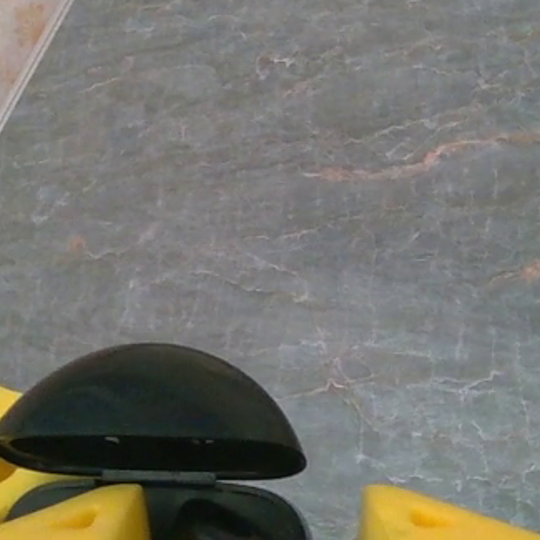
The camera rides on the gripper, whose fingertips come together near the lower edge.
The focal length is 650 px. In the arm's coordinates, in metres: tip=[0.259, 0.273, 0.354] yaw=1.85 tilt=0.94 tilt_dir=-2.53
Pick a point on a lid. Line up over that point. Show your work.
Lid: pixel (133, 406)
Spot straight below the gripper: (266, 518)
Gap right in the image ≈ -0.011 m
Gap up in the image ≈ 0.013 m
Image right, in the arm's axes = (cos(yaw), sin(yaw)) = (cos(1.85), sin(1.85)) = (-0.276, 0.961)
Image up, in the arm's axes = (-sin(yaw), cos(yaw)) = (-0.961, -0.276)
Move = gap right · image right + gap up · image up = -0.011 · (-0.276, 0.961) + 0.013 · (-0.961, -0.276) = (-0.009, -0.014) m
Goal = tip + move = (0.259, 0.273) + (-0.009, -0.014) = (0.250, 0.259) m
Length of the move = √((-0.009)² + (-0.014)²) = 0.017 m
Lined up before the move (within 0.02 m)? 0.017 < 0.02, so yes
